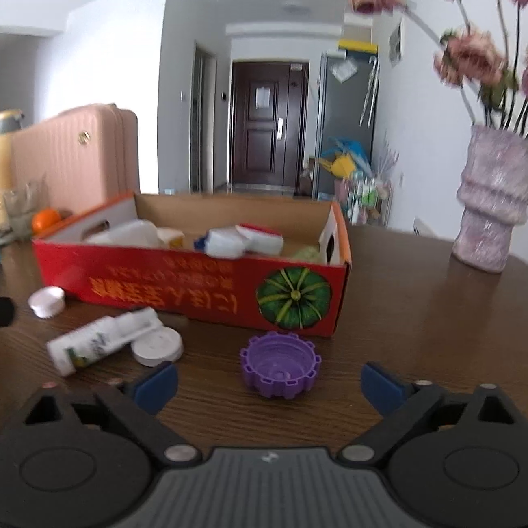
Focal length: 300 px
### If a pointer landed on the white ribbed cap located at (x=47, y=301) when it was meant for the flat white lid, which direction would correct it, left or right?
Right.

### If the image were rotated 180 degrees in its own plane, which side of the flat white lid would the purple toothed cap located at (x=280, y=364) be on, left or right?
Left.

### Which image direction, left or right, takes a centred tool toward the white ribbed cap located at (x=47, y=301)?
Left.

